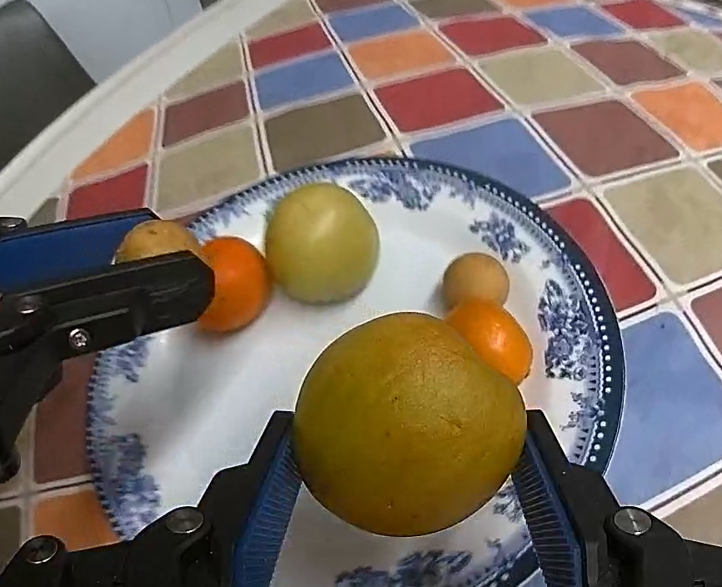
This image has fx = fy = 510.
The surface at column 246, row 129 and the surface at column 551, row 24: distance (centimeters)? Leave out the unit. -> 25.5
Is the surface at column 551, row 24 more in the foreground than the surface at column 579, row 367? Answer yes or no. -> no
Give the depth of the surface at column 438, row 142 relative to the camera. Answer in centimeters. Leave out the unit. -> 27.8
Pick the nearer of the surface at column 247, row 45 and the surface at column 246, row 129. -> surface at column 246, row 129
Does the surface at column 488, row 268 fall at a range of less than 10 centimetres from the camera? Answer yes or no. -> no
